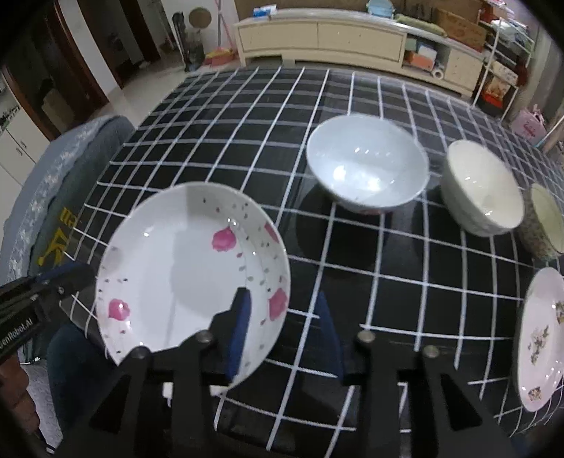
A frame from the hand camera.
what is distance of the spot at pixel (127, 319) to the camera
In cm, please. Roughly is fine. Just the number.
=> 17
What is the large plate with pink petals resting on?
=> It is resting on a table with a black and white grid covering.
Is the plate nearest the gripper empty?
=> Yes, it's empty.
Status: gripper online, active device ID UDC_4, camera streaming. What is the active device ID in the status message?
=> The active device ID is UDC_4.
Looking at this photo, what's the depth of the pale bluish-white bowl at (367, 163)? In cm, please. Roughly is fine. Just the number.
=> 22
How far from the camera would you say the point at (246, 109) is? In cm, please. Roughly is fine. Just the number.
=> 33
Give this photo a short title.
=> Gripper Over a Table of Dishes
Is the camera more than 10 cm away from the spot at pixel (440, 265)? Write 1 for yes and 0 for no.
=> 1
